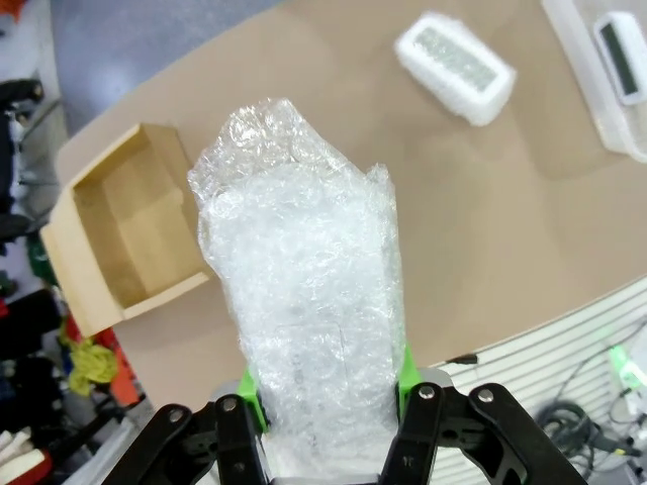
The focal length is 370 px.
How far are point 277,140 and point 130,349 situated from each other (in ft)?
2.22

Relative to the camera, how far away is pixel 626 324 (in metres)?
0.58

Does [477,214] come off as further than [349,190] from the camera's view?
Yes

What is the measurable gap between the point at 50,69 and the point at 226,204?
239.7 cm

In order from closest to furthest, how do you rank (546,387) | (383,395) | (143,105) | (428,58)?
1. (383,395)
2. (428,58)
3. (143,105)
4. (546,387)

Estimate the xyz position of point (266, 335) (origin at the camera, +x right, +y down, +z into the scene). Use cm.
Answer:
(-1.8, 2.6, 10.6)

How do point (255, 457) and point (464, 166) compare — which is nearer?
point (255, 457)

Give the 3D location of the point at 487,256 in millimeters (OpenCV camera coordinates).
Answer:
(226, 11, 483)

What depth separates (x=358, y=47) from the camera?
46.3 cm

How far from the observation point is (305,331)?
0.345ft

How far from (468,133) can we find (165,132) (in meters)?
0.44

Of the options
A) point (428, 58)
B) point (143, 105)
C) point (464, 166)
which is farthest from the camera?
point (143, 105)

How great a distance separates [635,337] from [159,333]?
96.1cm

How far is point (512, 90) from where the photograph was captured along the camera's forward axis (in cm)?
43.6

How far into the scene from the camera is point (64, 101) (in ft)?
5.08

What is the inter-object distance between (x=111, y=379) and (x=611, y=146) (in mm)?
2002

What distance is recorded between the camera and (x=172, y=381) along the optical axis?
0.61 meters

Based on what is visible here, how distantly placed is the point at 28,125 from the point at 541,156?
2.49 metres

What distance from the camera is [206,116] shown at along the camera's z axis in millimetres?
517

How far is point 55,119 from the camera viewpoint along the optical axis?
157.7 cm

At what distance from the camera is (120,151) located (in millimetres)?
476

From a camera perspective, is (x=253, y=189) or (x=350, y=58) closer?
(x=253, y=189)

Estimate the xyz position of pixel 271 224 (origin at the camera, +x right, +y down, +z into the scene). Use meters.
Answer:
(-0.015, -0.006, 0.099)
